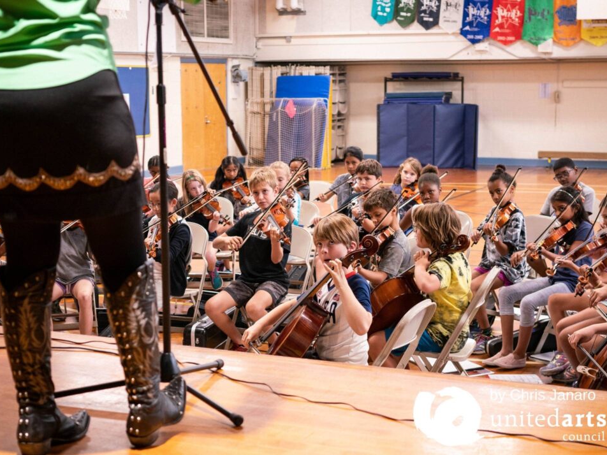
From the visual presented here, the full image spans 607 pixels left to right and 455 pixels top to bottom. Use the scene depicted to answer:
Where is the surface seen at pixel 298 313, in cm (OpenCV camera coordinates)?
(-2, 36, 300)

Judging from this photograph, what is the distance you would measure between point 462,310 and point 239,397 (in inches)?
62.8

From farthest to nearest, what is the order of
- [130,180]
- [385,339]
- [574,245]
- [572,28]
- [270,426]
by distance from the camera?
[572,28], [574,245], [385,339], [270,426], [130,180]

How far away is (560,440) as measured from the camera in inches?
71.8

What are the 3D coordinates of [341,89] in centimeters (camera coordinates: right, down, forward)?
(78, -285, 1483)

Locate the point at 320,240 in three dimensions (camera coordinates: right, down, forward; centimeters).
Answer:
(8, 6, 322)

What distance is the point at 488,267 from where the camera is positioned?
453 cm

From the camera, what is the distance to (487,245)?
15.2 ft

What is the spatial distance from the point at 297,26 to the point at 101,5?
488 centimetres

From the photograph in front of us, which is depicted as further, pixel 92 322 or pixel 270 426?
pixel 92 322

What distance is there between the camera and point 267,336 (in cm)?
308

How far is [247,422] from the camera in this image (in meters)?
1.95

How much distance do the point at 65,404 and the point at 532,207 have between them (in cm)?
799

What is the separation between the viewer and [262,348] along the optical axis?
4296 mm

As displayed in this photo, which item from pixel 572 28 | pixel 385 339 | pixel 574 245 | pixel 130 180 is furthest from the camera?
pixel 572 28

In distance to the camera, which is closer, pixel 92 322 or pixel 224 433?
pixel 224 433

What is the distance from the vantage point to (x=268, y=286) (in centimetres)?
407

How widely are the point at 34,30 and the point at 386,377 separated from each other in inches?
55.1

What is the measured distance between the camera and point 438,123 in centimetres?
1334

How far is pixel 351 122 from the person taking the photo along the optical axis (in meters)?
15.2

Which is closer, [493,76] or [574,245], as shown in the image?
[574,245]

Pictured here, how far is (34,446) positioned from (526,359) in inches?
123

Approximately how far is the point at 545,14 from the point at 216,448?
40.3 feet
